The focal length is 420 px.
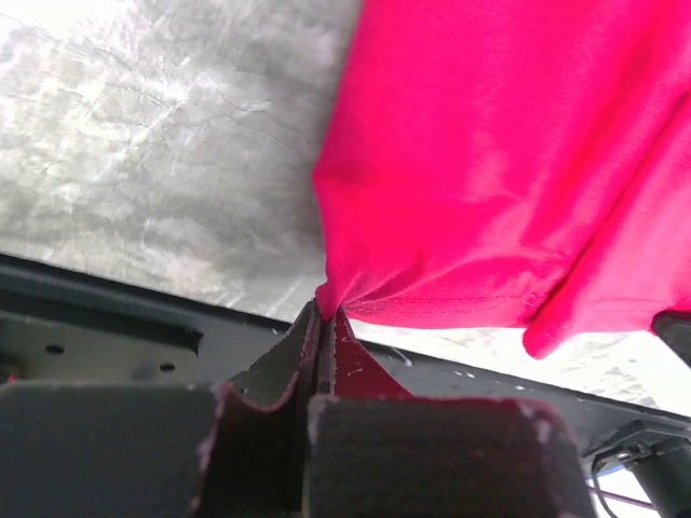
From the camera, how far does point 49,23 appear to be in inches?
3.62

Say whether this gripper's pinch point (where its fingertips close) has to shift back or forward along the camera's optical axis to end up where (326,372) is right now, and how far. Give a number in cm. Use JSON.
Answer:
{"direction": "back", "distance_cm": 6.2}

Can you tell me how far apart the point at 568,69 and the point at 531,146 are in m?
0.024

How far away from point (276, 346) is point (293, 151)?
0.192 feet

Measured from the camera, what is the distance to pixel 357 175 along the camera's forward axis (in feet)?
0.434

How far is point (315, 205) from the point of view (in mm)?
142

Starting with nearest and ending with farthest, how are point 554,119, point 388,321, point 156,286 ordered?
point 554,119, point 156,286, point 388,321

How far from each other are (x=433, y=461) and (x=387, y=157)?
0.109 metres

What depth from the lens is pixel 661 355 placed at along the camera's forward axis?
293mm

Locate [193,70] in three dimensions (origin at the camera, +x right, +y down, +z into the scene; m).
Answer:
(-0.037, -0.048, 0.104)

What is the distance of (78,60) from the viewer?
0.098 meters

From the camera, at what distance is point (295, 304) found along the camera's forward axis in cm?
17.7

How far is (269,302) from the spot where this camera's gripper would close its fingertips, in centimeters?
3.4

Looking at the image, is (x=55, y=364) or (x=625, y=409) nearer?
(x=55, y=364)

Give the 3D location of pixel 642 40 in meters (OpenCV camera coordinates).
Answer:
(0.085, -0.063, 0.119)

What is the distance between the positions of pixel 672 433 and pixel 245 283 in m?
0.471

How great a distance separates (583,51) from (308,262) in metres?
0.110

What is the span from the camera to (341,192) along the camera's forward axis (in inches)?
5.29

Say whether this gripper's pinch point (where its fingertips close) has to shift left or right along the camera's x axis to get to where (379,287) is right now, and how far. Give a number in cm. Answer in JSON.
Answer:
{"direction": "right", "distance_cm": 1.9}

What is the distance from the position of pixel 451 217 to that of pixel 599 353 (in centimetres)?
19.3

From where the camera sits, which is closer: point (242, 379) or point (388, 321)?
point (242, 379)

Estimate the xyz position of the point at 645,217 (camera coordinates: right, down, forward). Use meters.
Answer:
(0.117, -0.017, 0.162)

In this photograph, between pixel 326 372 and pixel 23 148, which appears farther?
pixel 23 148

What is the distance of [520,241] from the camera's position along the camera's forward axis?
16.2 cm

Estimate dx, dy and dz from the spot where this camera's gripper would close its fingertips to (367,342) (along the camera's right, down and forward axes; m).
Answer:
(0.018, 0.022, 0.059)

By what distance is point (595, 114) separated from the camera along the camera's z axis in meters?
0.134

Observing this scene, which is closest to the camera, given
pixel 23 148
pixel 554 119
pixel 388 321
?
pixel 23 148
